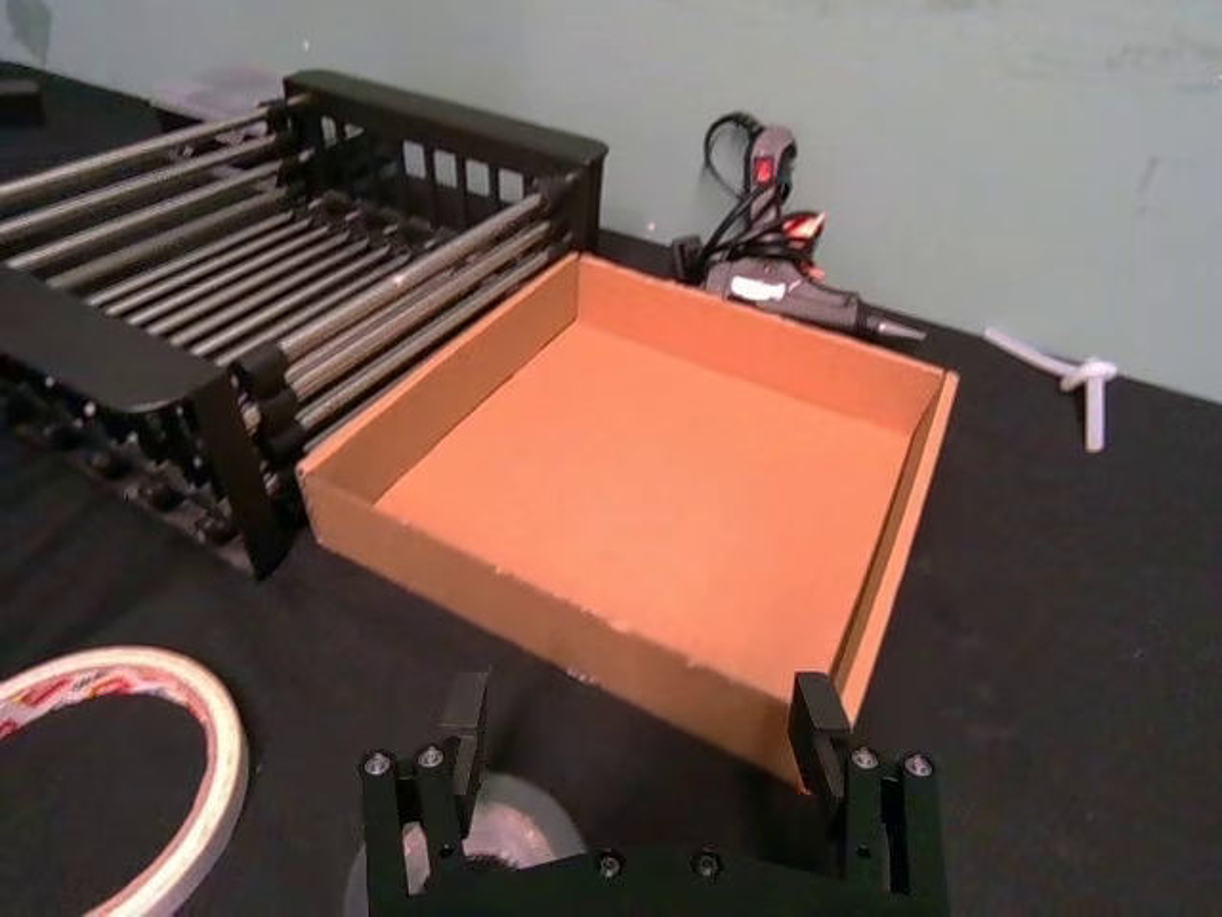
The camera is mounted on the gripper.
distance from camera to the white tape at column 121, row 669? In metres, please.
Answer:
around 0.234 m
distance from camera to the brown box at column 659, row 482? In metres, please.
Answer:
around 0.326 m
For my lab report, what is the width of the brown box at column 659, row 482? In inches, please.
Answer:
around 7.9 in
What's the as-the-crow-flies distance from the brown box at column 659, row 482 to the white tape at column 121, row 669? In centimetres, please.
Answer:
around 20.5 cm
